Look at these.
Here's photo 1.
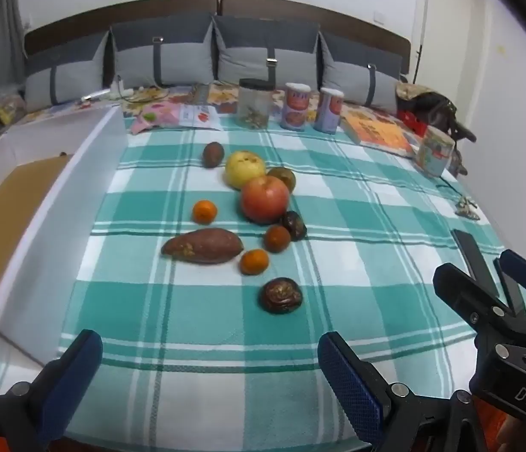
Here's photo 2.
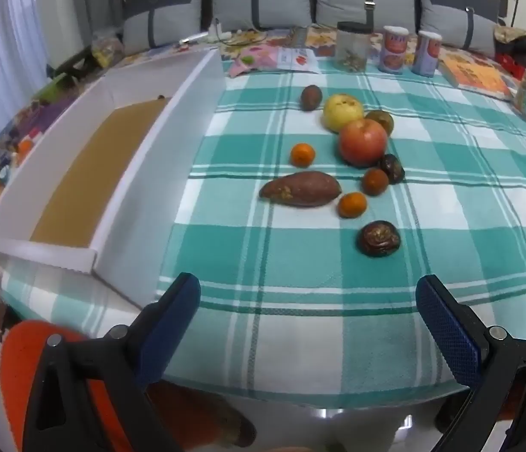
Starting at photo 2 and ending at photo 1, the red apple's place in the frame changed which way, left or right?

left

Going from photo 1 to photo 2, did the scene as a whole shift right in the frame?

yes

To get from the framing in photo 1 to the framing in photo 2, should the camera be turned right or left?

left

